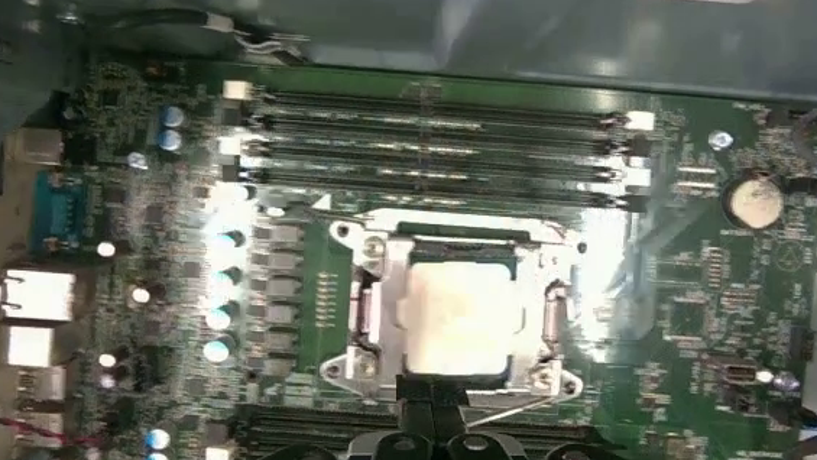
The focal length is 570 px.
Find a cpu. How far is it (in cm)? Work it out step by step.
Position in the image: (457, 316)
Edge pixels: (456, 378), (461, 242)
Apparent span = sqrt((461 - 456)^2 + (378 - 242)^2) = 136 px
Physical span: about 5.2 cm
Distance from the camera = focal length * physical span / apparent span = 570 * 5.2 / 136 = 21.8 cm
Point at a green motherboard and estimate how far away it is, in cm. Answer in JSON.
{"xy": [687, 321], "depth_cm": 23.0}
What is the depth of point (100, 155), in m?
0.226
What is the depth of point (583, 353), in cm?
23.0
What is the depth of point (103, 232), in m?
0.226
